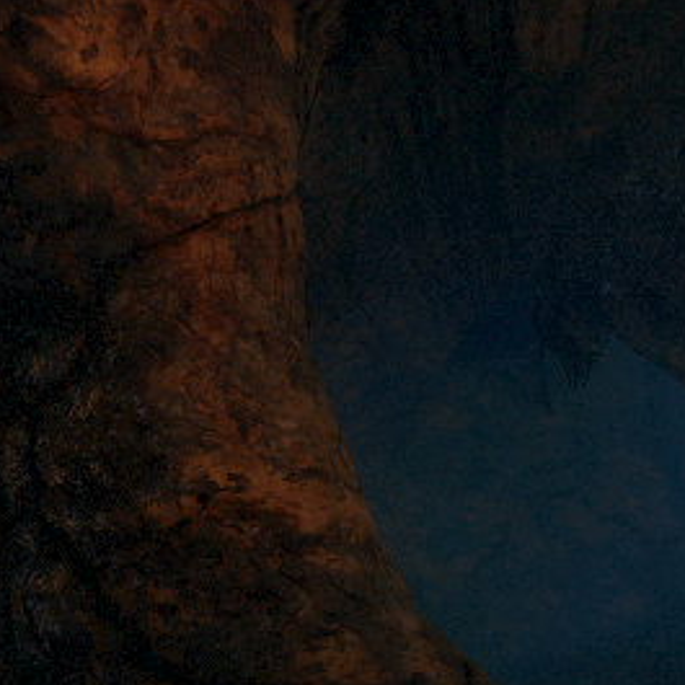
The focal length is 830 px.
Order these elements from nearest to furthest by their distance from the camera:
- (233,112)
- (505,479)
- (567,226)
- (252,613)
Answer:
(252,613) → (233,112) → (567,226) → (505,479)

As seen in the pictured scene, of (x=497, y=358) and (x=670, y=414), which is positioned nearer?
(x=497, y=358)

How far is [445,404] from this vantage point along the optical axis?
12682mm

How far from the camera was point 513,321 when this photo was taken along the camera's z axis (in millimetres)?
12999

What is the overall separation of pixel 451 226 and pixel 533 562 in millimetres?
6297

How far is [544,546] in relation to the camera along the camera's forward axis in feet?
43.0

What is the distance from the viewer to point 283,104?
413 cm

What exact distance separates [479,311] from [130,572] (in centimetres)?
859

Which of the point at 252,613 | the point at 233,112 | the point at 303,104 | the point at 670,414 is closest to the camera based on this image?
the point at 252,613

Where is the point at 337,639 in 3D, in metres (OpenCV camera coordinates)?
(-0.02, 1.18, 3.15)

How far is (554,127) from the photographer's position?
24.0 ft

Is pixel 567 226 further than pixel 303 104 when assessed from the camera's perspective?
Yes

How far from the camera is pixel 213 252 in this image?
362cm

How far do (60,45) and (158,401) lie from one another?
5.01 feet

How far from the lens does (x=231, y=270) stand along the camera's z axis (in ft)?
11.9

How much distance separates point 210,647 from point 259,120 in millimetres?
2357

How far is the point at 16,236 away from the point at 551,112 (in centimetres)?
476

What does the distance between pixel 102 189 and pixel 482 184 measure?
5.50 metres

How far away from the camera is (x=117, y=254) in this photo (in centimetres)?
364

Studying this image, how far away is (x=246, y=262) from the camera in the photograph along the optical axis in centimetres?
370

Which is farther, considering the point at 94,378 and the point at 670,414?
the point at 670,414

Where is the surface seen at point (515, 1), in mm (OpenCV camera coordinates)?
(899, -1796, 5056)

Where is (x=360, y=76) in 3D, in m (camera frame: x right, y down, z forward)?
(0.07, -1.51, 5.24)
